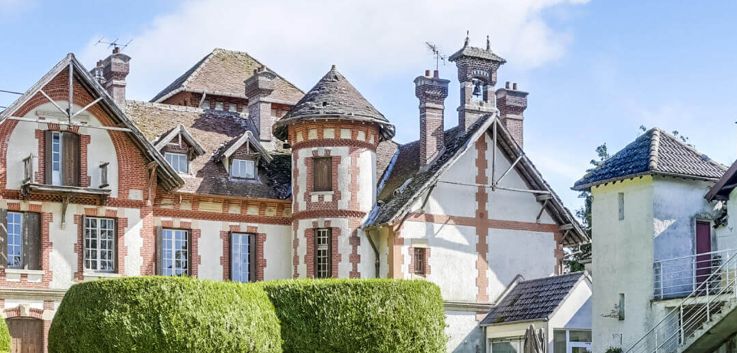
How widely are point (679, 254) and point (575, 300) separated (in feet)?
20.3

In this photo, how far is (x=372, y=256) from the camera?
125 ft

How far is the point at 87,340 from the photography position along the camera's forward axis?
67.4 ft

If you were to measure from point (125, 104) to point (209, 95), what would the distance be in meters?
5.26

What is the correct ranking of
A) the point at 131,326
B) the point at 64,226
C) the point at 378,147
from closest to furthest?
the point at 131,326 < the point at 64,226 < the point at 378,147

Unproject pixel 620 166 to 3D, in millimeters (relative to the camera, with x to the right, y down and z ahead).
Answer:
(6464, -265, 31888)

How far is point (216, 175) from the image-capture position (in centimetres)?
3872

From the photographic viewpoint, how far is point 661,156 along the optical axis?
31.1 meters

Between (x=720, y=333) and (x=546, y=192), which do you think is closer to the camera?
(x=720, y=333)

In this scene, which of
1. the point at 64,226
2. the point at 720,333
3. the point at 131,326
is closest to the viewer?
the point at 131,326

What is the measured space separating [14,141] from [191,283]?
16.1 meters

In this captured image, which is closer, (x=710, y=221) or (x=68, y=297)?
(x=68, y=297)

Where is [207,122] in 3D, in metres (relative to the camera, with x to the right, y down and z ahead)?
(-5.21, -1.75, 40.76)

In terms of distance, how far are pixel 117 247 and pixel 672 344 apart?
52.7 ft

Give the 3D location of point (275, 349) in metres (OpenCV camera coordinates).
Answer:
(-1.63, 3.04, 21.96)

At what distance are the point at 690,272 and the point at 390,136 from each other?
11.8 m

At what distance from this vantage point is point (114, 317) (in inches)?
805

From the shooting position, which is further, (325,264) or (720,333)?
(325,264)

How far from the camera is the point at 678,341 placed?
2922cm

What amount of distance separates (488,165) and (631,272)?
30.1 feet

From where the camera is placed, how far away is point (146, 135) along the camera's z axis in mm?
38670

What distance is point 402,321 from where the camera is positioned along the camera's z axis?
914 inches

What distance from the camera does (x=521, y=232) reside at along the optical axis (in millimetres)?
40541
